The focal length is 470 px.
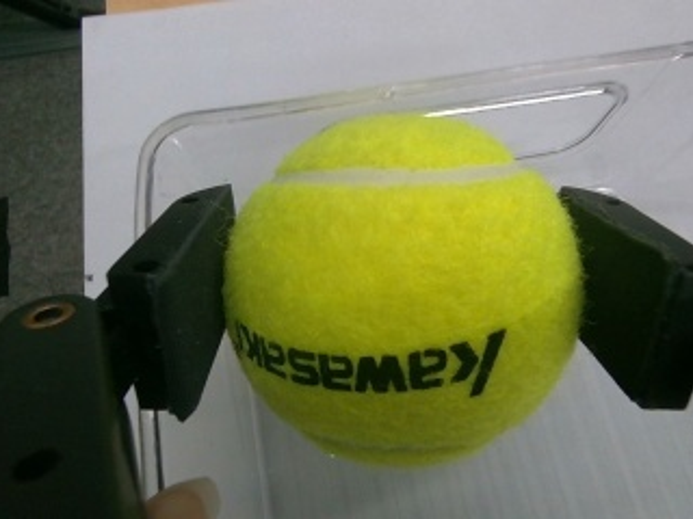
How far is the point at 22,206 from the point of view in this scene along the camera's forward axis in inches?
36.17

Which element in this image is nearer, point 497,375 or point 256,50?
point 497,375

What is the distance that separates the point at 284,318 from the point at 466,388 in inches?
1.28

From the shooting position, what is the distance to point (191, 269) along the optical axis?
0.09 metres

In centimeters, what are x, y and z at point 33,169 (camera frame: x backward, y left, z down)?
(-95.0, 62.1, -17.9)

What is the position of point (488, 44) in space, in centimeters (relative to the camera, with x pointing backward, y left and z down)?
(-21.1, -6.5, -9.8)

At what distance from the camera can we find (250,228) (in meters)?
0.09

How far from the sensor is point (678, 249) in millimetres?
78

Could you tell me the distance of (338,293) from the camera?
2.91 inches

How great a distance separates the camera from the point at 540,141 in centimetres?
18.5

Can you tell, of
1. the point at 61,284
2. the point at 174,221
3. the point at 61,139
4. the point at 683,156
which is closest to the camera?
the point at 174,221

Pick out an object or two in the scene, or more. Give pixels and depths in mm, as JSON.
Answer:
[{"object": "yellow tennis ball", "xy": [403, 288], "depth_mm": 72}]

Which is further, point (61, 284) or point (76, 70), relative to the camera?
point (76, 70)

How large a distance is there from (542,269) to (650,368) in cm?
2.7

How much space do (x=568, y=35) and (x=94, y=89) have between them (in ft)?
0.70

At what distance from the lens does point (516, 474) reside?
0.15 m

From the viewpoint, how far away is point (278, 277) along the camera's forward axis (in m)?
0.08

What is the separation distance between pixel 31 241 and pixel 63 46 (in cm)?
48.4
